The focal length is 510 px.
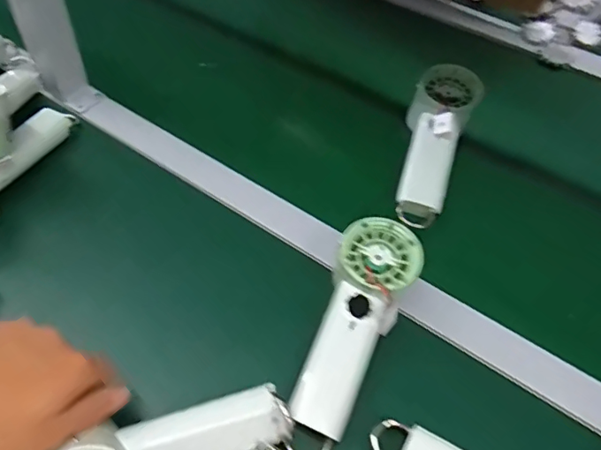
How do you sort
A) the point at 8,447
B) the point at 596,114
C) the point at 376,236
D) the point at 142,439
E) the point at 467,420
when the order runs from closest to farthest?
the point at 8,447, the point at 142,439, the point at 376,236, the point at 467,420, the point at 596,114

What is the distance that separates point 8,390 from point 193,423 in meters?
0.128

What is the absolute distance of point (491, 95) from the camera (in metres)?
0.728

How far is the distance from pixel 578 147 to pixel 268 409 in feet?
1.794

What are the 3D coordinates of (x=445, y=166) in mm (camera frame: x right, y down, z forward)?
(145, -60, 545)

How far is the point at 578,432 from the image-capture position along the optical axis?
471mm

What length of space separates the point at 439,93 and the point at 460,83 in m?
0.025

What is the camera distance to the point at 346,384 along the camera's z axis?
1.306 ft

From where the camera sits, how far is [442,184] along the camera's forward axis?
53.5 cm

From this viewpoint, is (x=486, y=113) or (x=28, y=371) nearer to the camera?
(x=28, y=371)

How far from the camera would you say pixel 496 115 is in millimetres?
728

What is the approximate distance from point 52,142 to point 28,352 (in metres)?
0.302

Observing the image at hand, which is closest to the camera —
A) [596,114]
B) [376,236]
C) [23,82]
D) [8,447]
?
[8,447]

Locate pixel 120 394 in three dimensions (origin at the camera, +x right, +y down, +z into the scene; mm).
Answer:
(-125, 118, 343)

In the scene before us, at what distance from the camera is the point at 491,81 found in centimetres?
72.6

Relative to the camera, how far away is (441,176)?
21.23 inches

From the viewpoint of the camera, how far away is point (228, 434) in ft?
1.179

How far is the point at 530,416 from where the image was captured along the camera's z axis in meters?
0.497

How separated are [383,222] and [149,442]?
25.1 cm

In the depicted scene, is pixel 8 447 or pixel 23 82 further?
pixel 23 82

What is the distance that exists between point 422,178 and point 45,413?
399 mm

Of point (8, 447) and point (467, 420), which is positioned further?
point (467, 420)

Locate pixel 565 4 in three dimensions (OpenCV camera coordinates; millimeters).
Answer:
(350, -296, 735)
